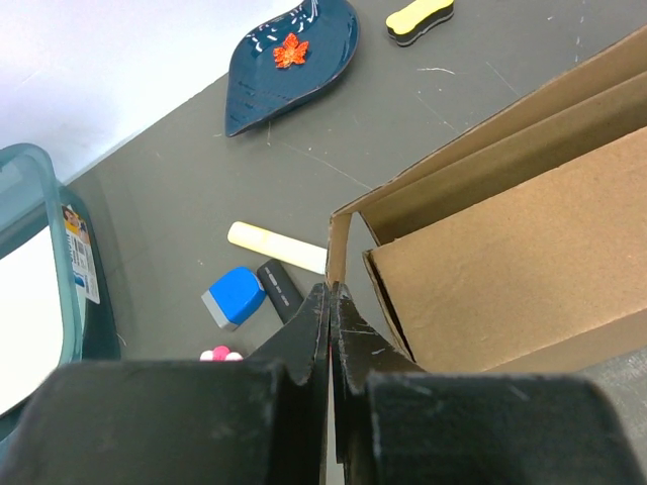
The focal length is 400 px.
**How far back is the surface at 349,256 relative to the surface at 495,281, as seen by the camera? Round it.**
8 inches

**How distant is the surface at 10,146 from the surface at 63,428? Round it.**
23 inches

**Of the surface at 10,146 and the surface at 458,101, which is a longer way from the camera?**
the surface at 10,146

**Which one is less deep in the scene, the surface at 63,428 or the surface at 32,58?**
the surface at 63,428

